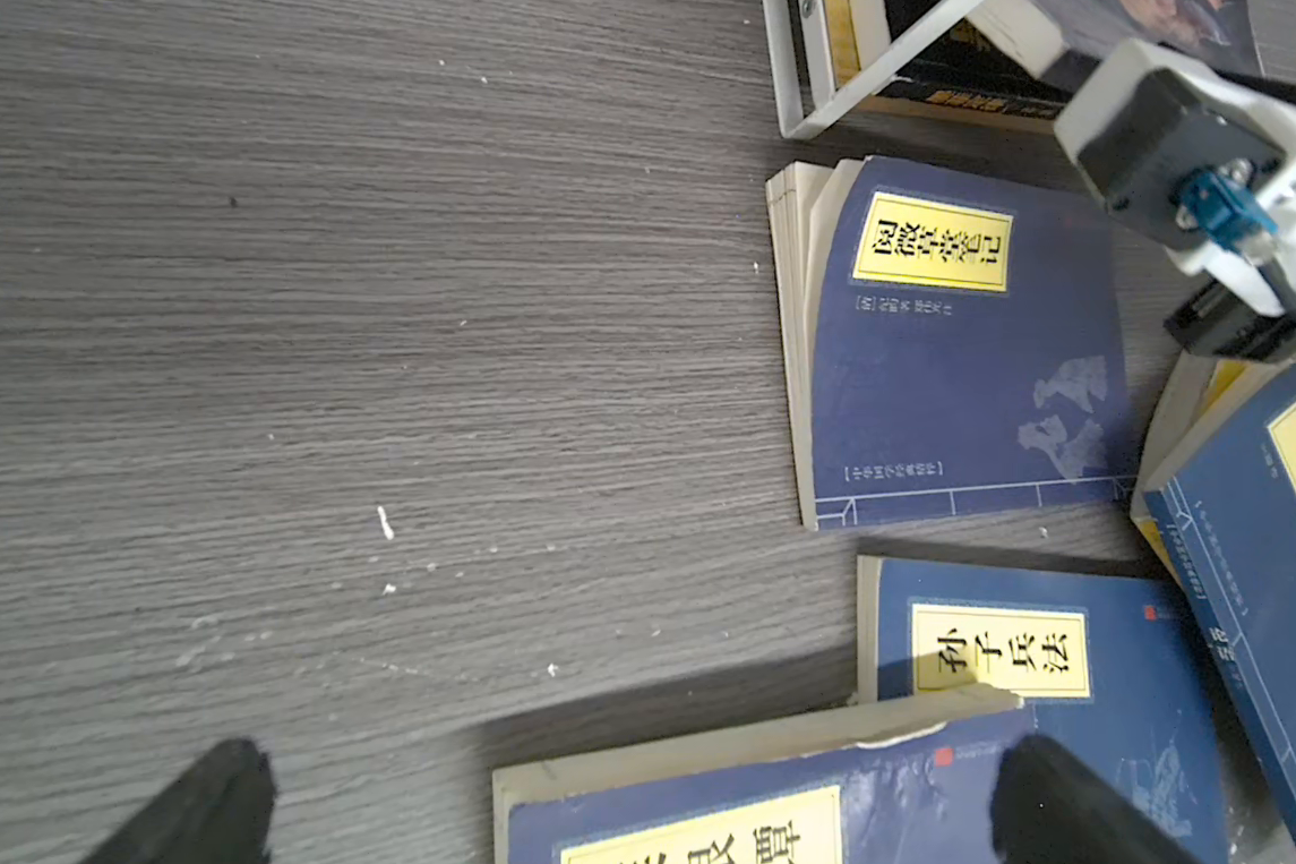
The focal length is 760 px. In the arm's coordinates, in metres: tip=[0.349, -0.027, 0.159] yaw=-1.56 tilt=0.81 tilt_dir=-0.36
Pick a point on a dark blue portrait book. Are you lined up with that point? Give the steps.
Dark blue portrait book: at (944, 280)
Spot straight below the gripper: (443, 670)
Offset right in the image: about 0.188 m
Offset up in the image: about 0.133 m
Image right, in the arm's axes = (cos(yaw), sin(yaw)) = (cos(-1.56), sin(-1.56)) = (0.011, -1.000)
Image up, in the arm's axes = (-sin(yaw), cos(yaw)) = (1.000, 0.011)
Move = offset right * image right + offset up * image up = 0.188 * (0.011, -1.000) + 0.133 * (1.000, 0.011) = (0.135, -0.187) m
Target = tip + move = (0.349, -0.027) + (0.135, -0.187) = (0.484, -0.214) m
Length of the move = sqrt(0.135^2 + (-0.187)^2) = 0.231 m
Lined up (within 0.02 m)? 0.231 >= 0.02, so no
